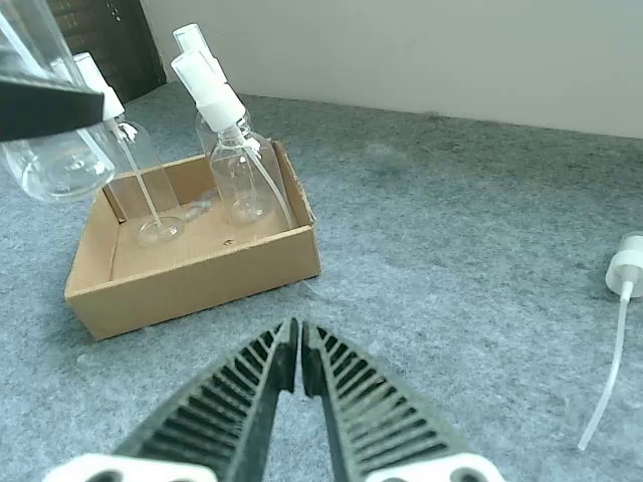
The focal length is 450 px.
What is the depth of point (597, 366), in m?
0.23
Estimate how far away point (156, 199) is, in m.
0.37
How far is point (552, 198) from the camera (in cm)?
34.2
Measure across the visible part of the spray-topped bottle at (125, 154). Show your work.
True size ≈ 14.7 cm
Edge pixels: (81, 54), (164, 241)
Size in pixels = √((164 - 81)² + (241 - 54)²) = 205 px
